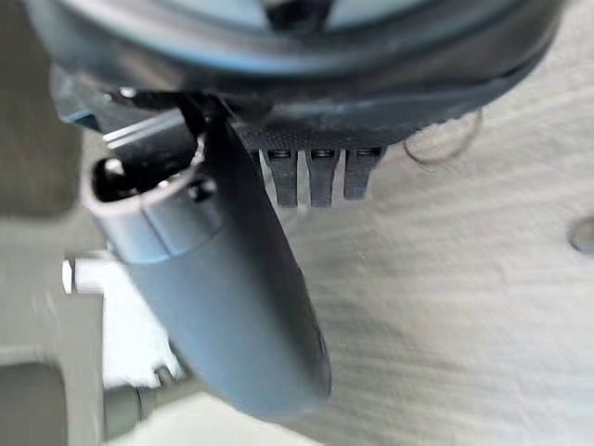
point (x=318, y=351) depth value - 3.2 in.
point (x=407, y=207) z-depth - 28.0 in.
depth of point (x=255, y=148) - 3.4 in.
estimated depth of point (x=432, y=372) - 25.9 in.
